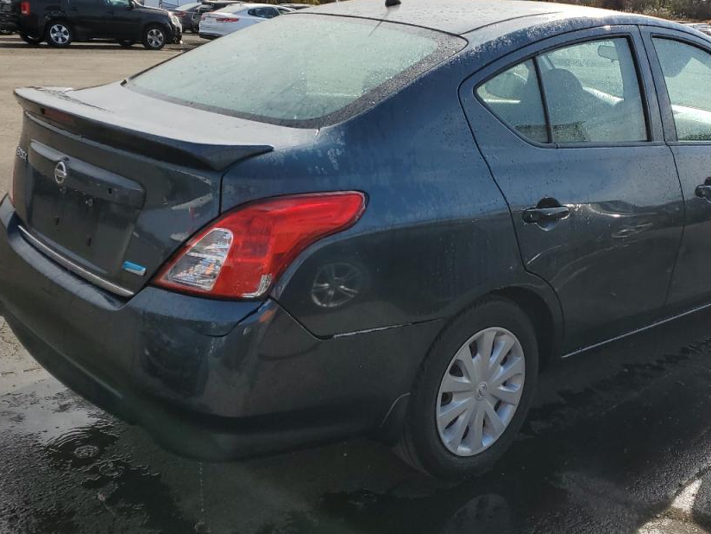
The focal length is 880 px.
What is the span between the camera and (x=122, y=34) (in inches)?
1041

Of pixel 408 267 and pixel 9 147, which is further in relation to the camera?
pixel 9 147

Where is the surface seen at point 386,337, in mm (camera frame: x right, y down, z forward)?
(97, 221, 2777)

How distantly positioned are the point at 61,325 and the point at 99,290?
0.23 meters

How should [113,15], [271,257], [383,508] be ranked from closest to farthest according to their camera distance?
[271,257]
[383,508]
[113,15]

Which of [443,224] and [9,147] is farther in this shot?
[9,147]

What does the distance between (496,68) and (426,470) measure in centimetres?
146

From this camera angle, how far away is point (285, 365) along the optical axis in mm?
2590

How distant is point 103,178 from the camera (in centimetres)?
284

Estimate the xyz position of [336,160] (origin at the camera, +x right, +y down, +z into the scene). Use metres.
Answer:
(-0.06, -0.32, 2.68)

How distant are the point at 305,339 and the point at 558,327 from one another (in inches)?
47.9

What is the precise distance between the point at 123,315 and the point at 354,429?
2.59ft

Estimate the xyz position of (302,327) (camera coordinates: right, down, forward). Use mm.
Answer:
(-153, 177, 2592)

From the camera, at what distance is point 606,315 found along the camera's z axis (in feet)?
11.7

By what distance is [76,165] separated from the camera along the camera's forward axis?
9.76 feet

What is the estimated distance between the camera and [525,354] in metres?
3.30

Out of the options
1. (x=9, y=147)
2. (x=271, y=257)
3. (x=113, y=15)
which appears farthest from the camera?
(x=113, y=15)

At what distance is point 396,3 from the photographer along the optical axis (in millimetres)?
3840

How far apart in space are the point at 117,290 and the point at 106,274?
88 millimetres

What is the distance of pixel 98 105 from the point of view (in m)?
3.19

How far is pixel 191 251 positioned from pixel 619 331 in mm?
1995

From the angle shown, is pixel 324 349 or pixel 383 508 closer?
pixel 324 349

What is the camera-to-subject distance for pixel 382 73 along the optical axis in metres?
3.08
